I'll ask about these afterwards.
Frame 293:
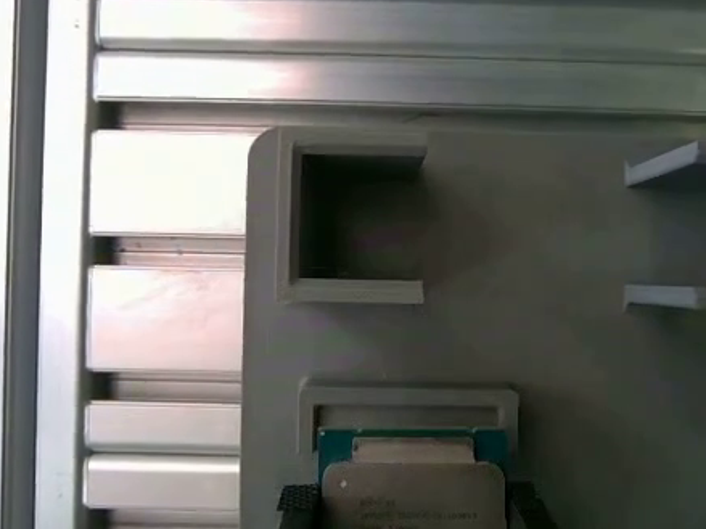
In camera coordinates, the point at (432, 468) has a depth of 0.148 metres.
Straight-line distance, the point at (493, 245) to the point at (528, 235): 0.010 metres.
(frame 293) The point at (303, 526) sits 0.135 metres from the camera.
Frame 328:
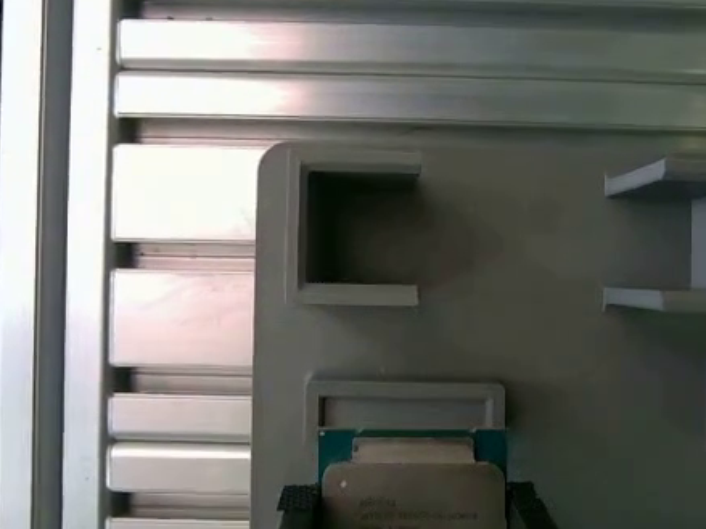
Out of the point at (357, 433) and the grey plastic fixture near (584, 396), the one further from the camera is the grey plastic fixture near (584, 396).
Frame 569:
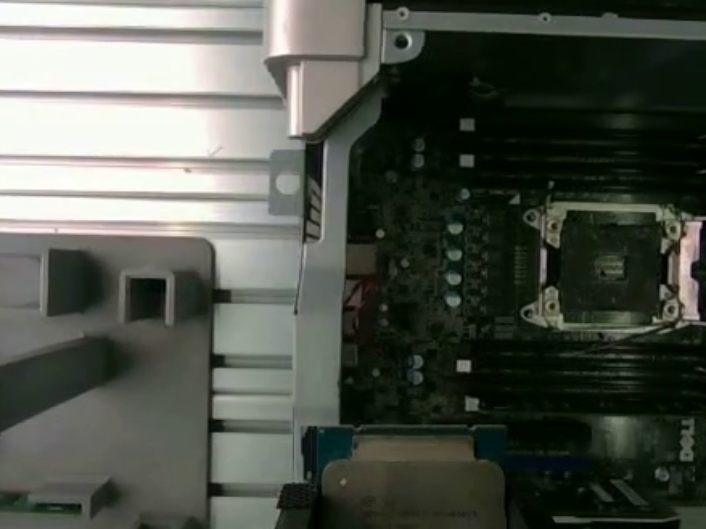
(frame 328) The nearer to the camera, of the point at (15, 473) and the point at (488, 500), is the point at (488, 500).
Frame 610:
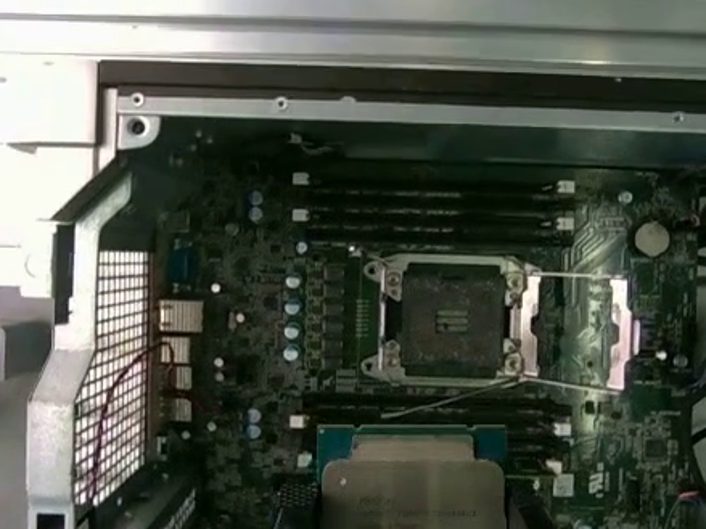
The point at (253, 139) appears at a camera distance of 0.295 metres.
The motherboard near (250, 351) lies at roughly 0.370 metres from the camera.
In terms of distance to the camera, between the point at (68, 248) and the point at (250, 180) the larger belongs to the point at (250, 180).
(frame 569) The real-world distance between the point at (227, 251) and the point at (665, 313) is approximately 0.261 metres.
